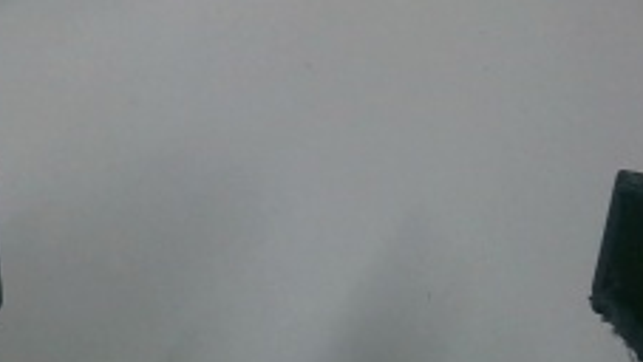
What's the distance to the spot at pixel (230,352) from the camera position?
Approximately 142 mm.
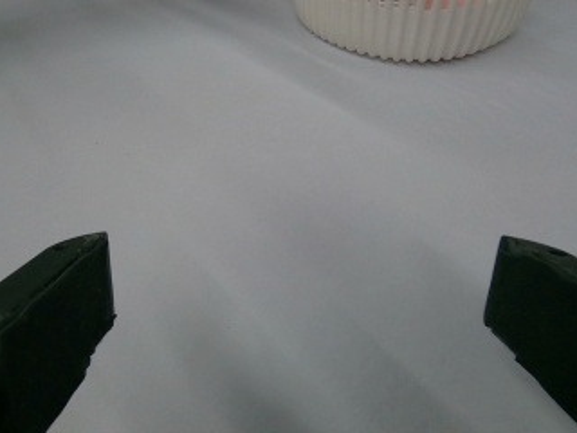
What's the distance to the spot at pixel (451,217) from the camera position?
Approximately 161 mm.
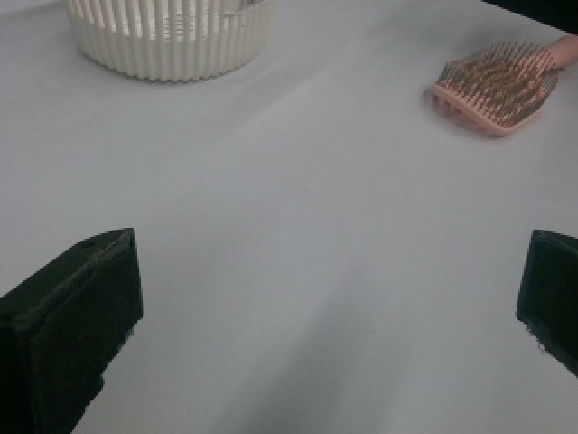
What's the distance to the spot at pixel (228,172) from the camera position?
Approximately 225 mm.
